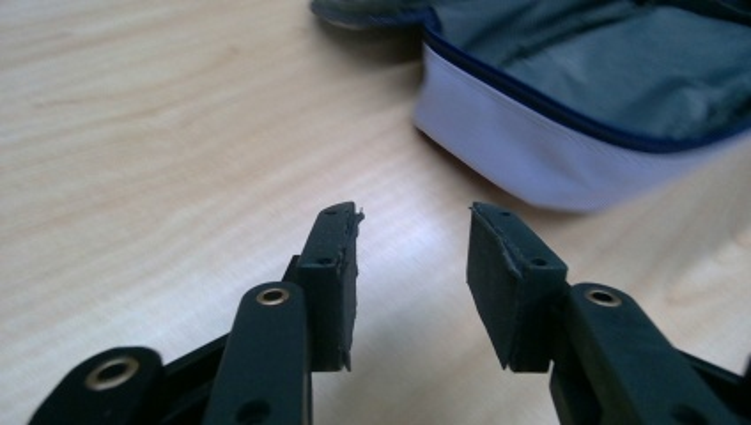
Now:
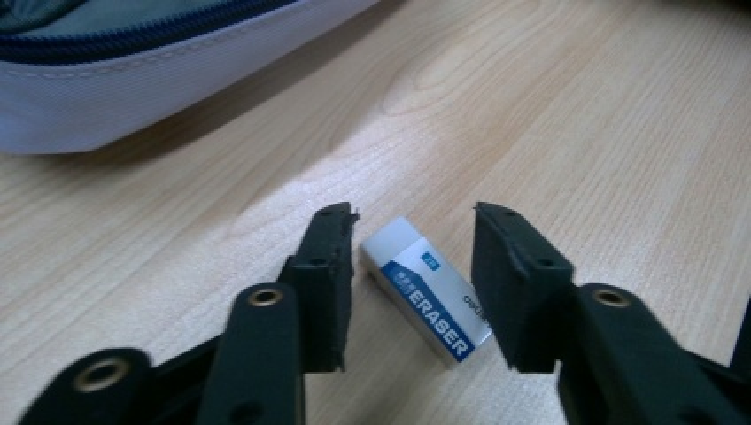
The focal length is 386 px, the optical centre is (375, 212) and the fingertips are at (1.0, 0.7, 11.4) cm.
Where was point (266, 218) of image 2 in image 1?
[697, 292]
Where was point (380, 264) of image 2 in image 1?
out of view
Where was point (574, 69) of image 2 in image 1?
out of view
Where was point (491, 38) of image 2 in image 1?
out of view
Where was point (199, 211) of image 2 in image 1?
[636, 273]
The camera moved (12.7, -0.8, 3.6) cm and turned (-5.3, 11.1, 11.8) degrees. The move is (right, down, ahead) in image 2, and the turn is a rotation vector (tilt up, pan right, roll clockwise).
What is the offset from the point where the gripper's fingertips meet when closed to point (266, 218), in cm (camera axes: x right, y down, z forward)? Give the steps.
Match in image 1: (697, 292)
Lens distortion: small
Without the rotation = (697, 292) rotated by (5.3, -11.1, -11.8) degrees = (590, 197)
Disparity in x = 590 - 266 = 324 px
Pixels from centre = 590 - 375 = 215 px
Depth = (focal length * move right - pixels from centre * move ahead) / disparity = (386 * 12.7 - 215 * 3.6) / 324 = (4902.2 - 774) / 324 = 4128.2 / 324 = 12.7 cm
Right of the camera = (x - centre x) * depth / focal length = (266 - 375) * 12.7 / 386 = -3.6 cm
Down from the camera = (y - centre y) * depth / focal length = (218 - 212) * 12.7 / 386 = 0.2 cm
Offset = (right, down, depth) - fingertips = (-3.6, 0.2, 12.7) - (1.0, 0.7, 11.4) = (-4.6, -0.5, 1.3) cm
Would closing now pinch that exact spot? maybe
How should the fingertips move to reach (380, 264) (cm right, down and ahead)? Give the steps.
Match in image 1: out of view, so can't triangulate
Depth ≈ 11.1 cm
Right of the camera = (x - centre x) * depth / focal length = (380 - 375) * 11.1 / 386 = 0.1 cm
Down from the camera = (y - centre y) * depth / focal length = (264 - 212) * 11.1 / 386 = 1.5 cm
Offset = (right, down, depth) - fingertips = (0.1, 1.5, 11.1) - (1.0, 0.7, 11.4) = (-0.9, 0.8, -0.3) cm
Would closing now pinch that exact spot? yes
